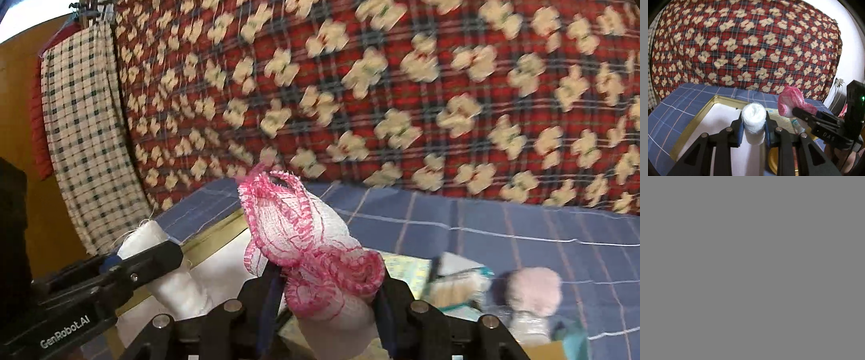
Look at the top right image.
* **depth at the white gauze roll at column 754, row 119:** 90 mm
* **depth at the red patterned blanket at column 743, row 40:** 356 mm
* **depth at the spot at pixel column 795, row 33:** 348 mm
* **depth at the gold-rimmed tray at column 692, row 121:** 171 mm
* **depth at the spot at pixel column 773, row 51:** 401 mm
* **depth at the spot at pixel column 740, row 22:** 310 mm
